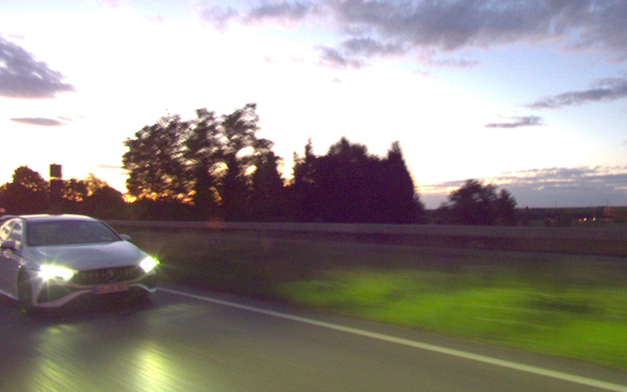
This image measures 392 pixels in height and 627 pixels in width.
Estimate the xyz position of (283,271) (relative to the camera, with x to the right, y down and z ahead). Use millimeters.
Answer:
(-555, 1387, 8978)

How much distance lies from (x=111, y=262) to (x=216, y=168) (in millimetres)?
29569

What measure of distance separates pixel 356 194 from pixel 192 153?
13.5m

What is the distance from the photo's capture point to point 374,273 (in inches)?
312

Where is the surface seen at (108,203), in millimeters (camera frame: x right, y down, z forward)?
(-24571, 932, 59987)

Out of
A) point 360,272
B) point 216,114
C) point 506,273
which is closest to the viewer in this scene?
point 506,273

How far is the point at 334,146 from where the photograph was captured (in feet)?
123

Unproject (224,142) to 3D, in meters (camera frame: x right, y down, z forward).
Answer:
(-6.53, -3.86, 36.22)

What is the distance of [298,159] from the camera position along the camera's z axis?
4479 cm

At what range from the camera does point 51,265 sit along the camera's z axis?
27.9ft

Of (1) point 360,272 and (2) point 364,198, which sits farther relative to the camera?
(2) point 364,198

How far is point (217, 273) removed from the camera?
32.2ft

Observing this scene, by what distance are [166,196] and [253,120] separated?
12.0m

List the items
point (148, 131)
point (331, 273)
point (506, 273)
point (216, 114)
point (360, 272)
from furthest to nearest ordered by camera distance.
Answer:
point (148, 131) → point (216, 114) → point (331, 273) → point (360, 272) → point (506, 273)

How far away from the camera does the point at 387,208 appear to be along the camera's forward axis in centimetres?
3814

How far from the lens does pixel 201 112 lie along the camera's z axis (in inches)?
1511

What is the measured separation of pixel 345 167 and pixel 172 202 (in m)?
16.8

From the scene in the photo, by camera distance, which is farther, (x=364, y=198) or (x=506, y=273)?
(x=364, y=198)

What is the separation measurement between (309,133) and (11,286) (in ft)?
115

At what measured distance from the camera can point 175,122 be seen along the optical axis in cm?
4433

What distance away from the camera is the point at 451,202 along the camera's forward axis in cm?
6300

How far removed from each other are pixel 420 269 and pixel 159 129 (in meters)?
40.8
